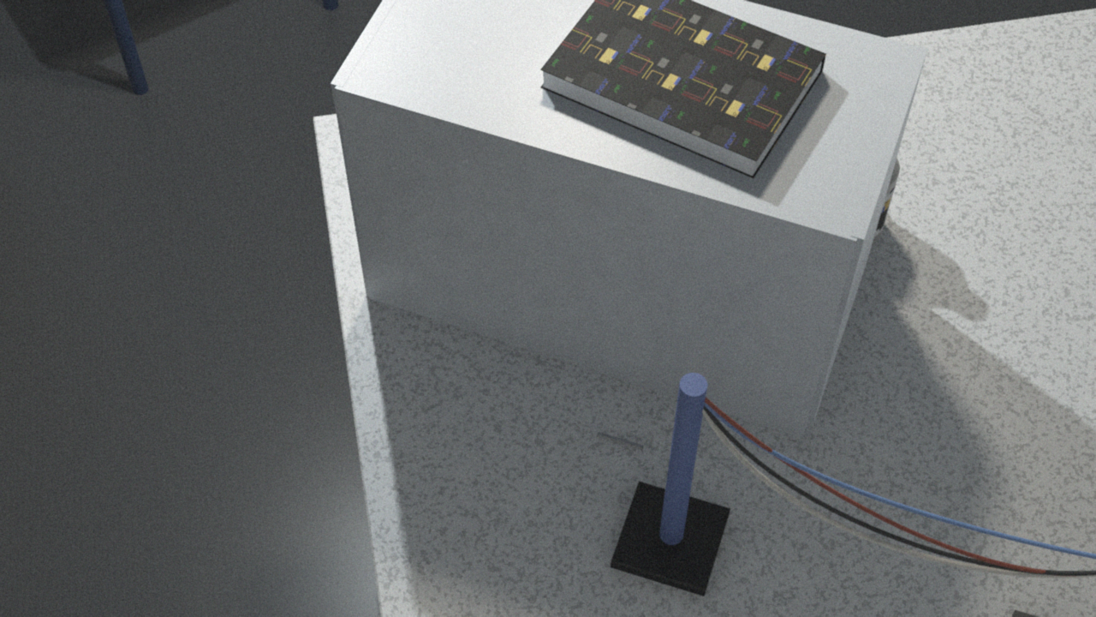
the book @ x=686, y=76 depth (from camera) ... 1.36 m
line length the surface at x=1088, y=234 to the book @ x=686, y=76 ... 0.60 m
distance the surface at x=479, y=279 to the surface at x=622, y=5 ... 0.31 m
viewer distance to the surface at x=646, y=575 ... 1.46 m
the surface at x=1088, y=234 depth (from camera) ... 1.70 m
